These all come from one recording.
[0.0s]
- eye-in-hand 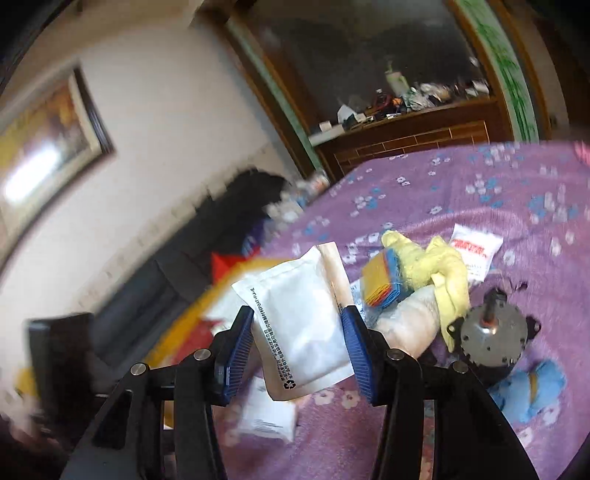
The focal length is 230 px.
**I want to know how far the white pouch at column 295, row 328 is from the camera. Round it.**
Roughly 4 inches.

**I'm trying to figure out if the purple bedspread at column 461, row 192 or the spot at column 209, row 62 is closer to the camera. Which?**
The closer one is the purple bedspread at column 461, row 192.

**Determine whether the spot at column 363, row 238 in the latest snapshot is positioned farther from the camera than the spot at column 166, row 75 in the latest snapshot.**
no

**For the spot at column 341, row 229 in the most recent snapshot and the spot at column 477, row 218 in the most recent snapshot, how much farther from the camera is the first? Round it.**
Roughly 7 inches farther from the camera.

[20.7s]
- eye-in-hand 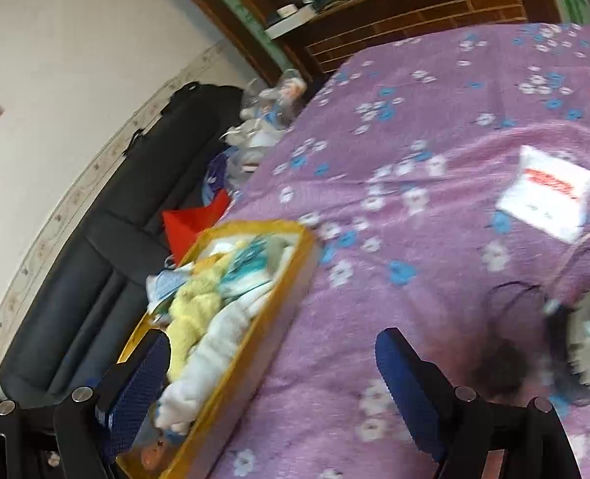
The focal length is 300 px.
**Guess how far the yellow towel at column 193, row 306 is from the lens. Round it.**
The camera is 11 inches from the yellow towel at column 193, row 306.

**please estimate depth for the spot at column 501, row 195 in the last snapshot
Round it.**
The depth is 9 inches.

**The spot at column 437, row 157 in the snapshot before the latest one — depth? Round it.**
The spot at column 437, row 157 in the snapshot before the latest one sits about 20 inches away.

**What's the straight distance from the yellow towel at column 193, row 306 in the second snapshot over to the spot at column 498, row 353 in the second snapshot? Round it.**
About 10 inches apart.

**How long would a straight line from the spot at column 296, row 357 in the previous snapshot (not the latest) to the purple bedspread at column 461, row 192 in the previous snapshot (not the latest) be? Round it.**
Best guess: 17 inches.

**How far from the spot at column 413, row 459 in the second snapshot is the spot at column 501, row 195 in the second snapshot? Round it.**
9 inches or so.

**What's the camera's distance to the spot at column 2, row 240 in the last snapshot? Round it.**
Close to 33 inches.

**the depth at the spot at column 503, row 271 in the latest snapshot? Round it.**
Close to 8 inches.

